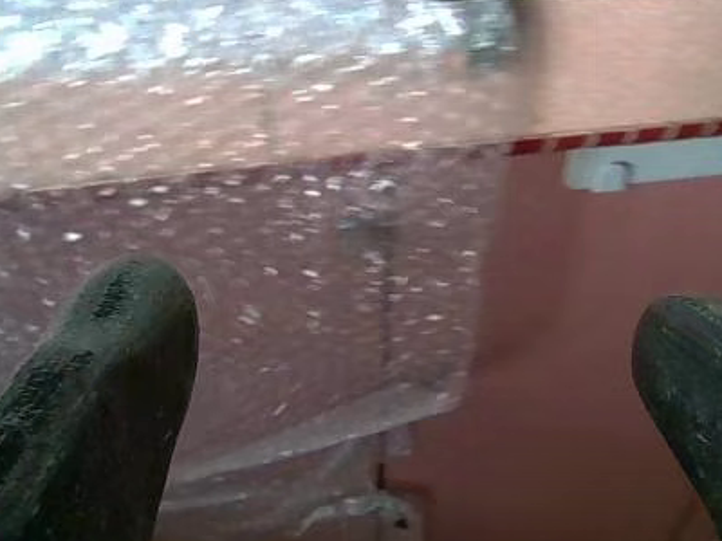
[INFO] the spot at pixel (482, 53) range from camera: 10 inches
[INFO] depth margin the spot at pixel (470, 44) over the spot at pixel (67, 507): 8 inches
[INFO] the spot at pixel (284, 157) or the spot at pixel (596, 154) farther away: The spot at pixel (596, 154)
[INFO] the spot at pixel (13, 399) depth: 3 inches
